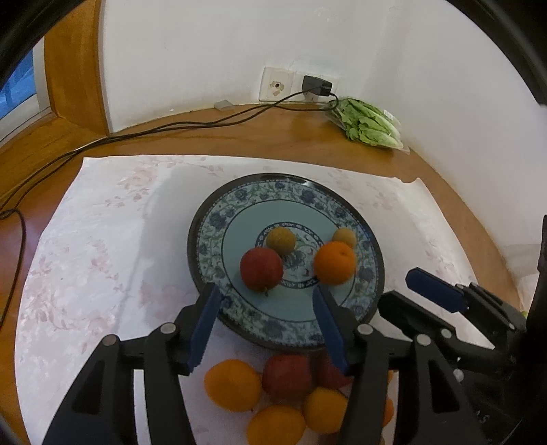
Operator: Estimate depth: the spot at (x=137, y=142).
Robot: 26.7 cm
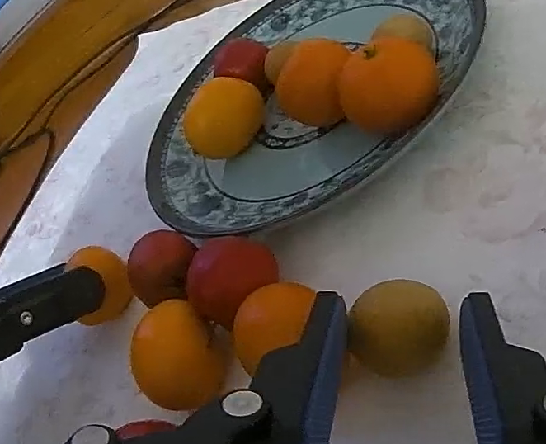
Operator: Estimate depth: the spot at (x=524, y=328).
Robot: 11.8 cm
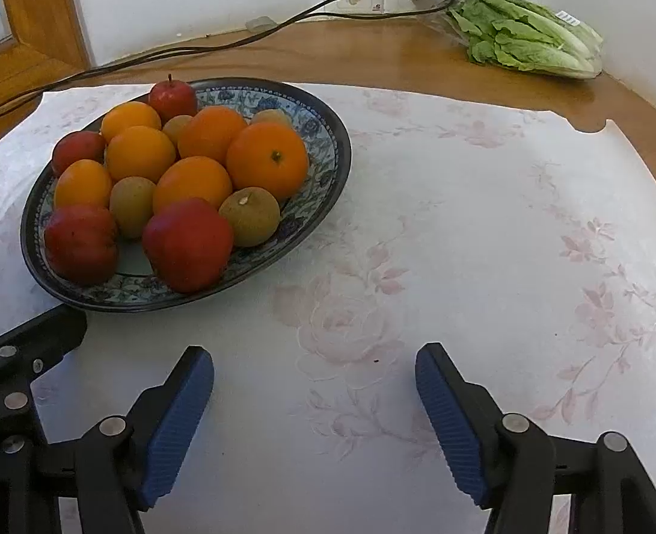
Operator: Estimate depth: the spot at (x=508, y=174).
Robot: 19.2 cm
